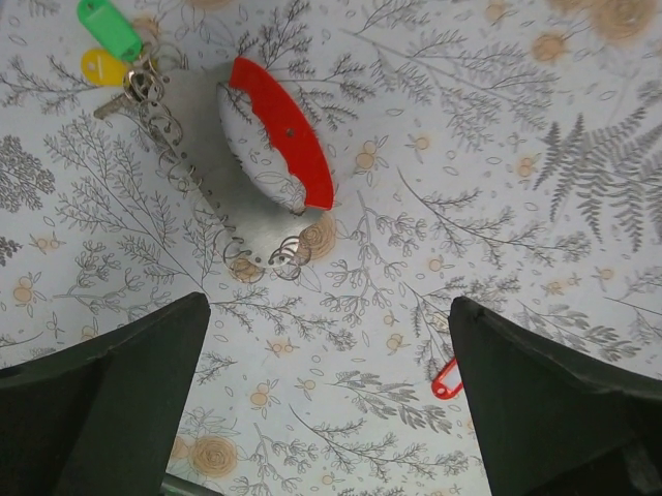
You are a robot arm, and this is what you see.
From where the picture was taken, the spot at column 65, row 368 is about 79 mm away.
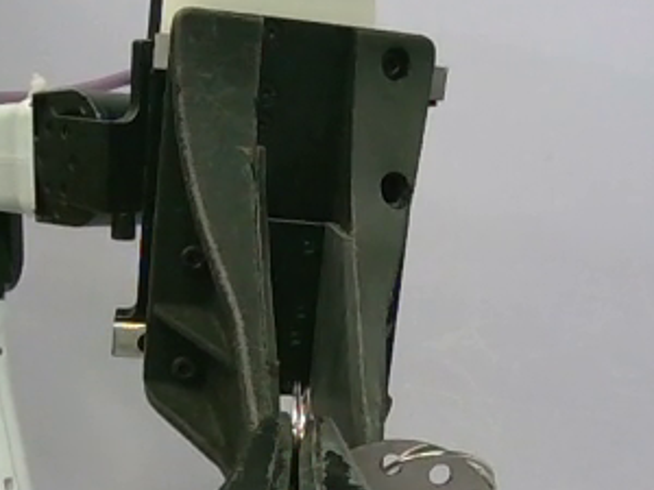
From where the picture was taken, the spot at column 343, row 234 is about 202 mm away.
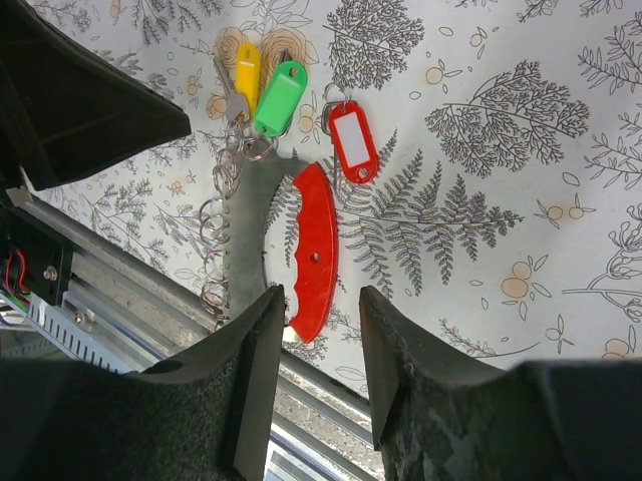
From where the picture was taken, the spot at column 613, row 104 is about 180 mm away.
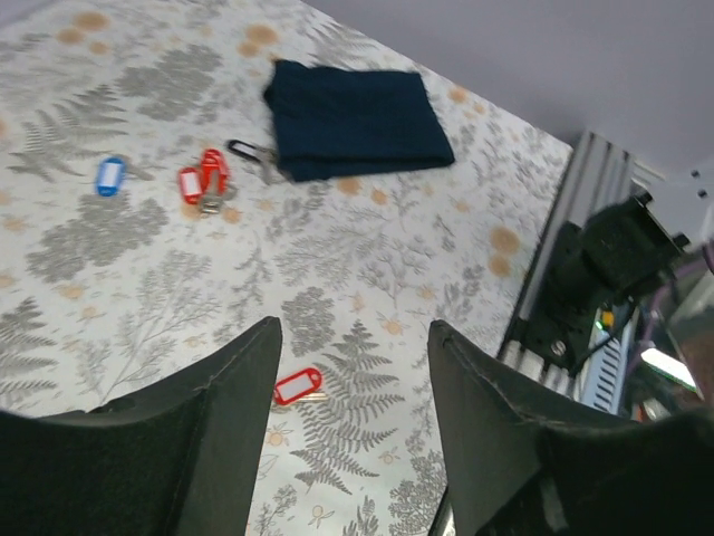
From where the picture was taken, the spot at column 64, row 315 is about 381 mm away.
